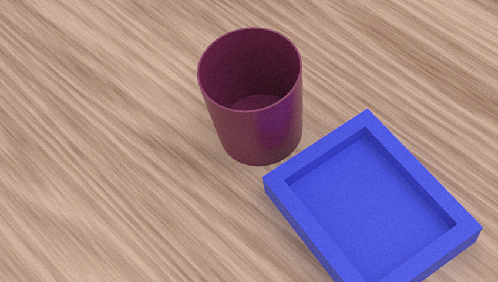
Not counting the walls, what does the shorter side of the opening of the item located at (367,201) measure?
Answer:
~5.4 centimetres
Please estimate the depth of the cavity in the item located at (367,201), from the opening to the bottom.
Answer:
~1.0 centimetres
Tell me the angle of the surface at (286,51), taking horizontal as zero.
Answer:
~88 deg
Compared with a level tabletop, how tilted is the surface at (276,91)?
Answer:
~87 deg
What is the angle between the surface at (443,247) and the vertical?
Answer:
~90 deg
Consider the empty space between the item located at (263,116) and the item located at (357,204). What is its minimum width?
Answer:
~1.0 centimetres
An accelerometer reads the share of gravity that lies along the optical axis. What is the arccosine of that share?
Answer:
~31 deg
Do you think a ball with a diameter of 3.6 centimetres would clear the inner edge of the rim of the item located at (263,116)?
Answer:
Yes
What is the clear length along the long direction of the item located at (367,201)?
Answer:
~7.1 centimetres
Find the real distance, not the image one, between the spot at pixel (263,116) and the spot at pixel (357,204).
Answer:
~7.0 centimetres
